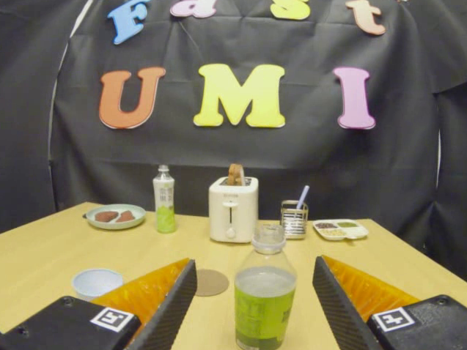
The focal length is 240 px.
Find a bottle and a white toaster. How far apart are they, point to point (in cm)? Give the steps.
Bottle: pixel (266, 275), depth ≈ 19.2 cm
White toaster: pixel (233, 198), depth ≈ 58.0 cm
Difference in the image plane ≈ 7.3 cm
Depth difference = 58.0 − 19.2 = 38.8 cm
Distance = √(difference in the image plane² + depth difference²) = √(7.3² + 38.8²) = 39.5 cm
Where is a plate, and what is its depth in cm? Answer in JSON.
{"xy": [119, 208], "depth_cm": 73.2}
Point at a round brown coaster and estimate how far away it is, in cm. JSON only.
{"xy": [210, 279], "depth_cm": 40.3}
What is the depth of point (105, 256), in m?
0.411
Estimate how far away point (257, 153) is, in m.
0.874
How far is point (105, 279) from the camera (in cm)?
22.8
